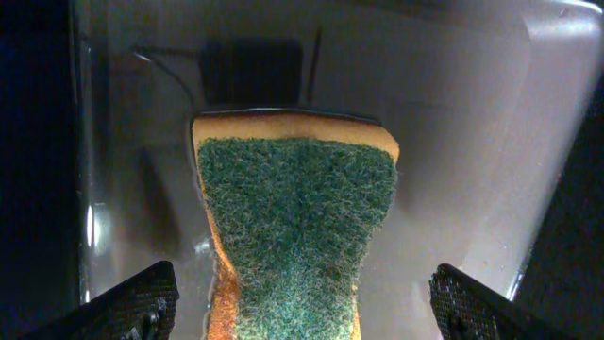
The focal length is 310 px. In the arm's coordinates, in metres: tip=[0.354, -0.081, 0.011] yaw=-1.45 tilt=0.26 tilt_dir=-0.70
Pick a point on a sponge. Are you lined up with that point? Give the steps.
Sponge: pixel (296, 169)
Spot straight below the gripper: (301, 279)
Offset right in the image ≈ -0.003 m
Offset up in the image ≈ 0.037 m
Image right, in the arm's axes = (cos(yaw), sin(yaw)) = (cos(-1.45), sin(-1.45)) = (0.121, -0.993)
Image up, in the arm's axes = (-sin(yaw), cos(yaw)) = (0.993, 0.121)
Move = offset right * image right + offset up * image up = -0.003 * (0.121, -0.993) + 0.037 * (0.993, 0.121) = (0.036, 0.007) m
Target = tip + move = (0.354, -0.081) + (0.036, 0.007) = (0.390, -0.074) m
Distance to move = sqrt(0.036^2 + 0.007^2) = 0.037 m
Lined up (within 0.02 m)? 0.037 >= 0.02, so no
